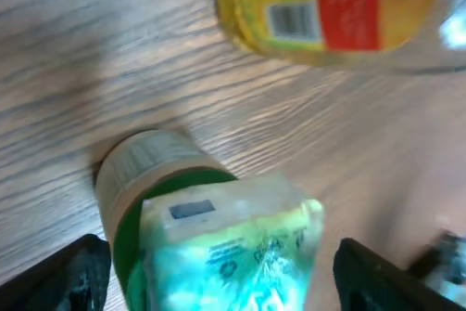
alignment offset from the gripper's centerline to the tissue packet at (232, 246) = Right 0.4 cm; up 1.6 cm
